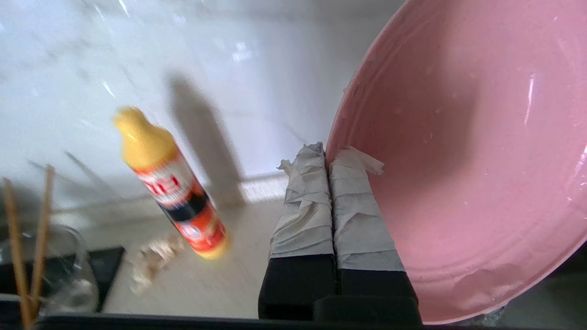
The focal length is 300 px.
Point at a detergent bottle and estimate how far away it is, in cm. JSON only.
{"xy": [172, 188], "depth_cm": 34.8}
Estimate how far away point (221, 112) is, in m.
0.428
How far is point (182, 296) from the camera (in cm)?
40.6
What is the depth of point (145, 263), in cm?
46.2
